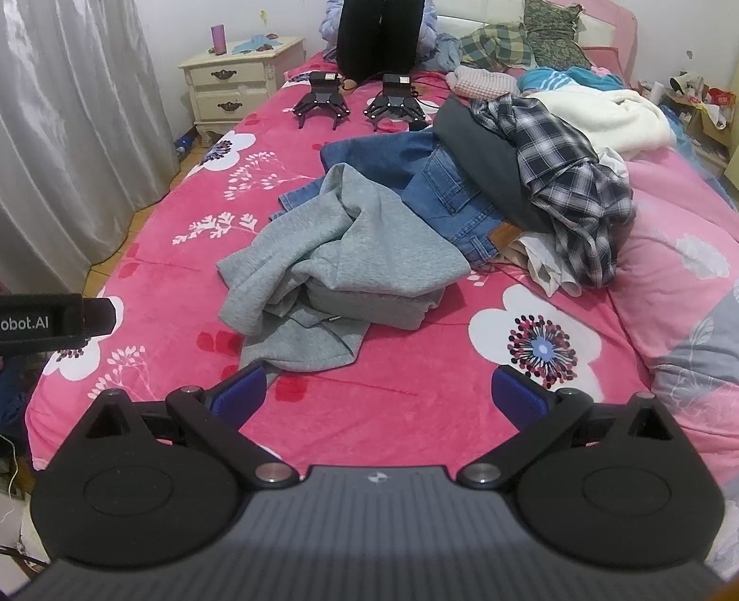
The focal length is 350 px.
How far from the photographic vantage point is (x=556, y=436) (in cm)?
6.5

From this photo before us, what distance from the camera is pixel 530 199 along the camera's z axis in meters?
0.473

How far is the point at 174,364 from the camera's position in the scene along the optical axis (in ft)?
1.592

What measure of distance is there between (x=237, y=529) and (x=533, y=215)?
549 millimetres

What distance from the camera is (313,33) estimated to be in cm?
147.4

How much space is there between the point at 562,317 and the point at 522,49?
127.3 centimetres

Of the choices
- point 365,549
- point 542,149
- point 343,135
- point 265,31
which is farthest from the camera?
point 265,31

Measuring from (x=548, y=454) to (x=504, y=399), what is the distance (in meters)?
0.053

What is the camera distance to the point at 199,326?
52.7 centimetres

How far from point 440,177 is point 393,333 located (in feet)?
0.883

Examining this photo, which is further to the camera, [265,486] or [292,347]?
[292,347]

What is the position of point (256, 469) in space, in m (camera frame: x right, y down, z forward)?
(-0.021, 0.031, 0.057)

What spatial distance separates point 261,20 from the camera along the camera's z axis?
1.406 metres

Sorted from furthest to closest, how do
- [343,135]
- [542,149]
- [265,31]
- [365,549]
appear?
[265,31]
[343,135]
[542,149]
[365,549]

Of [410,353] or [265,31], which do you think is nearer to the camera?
[410,353]

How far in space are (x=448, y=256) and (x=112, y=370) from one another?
576mm

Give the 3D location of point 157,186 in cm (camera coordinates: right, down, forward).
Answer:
(-108.0, -57.1, 148.1)

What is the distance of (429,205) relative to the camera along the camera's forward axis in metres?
0.565

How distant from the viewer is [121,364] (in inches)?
18.78

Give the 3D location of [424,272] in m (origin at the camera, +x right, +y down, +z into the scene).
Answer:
(0.074, -0.038, 0.468)

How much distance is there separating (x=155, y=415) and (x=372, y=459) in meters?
0.381

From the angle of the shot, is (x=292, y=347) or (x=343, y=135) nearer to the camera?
(x=292, y=347)

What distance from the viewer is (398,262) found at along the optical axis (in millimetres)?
472
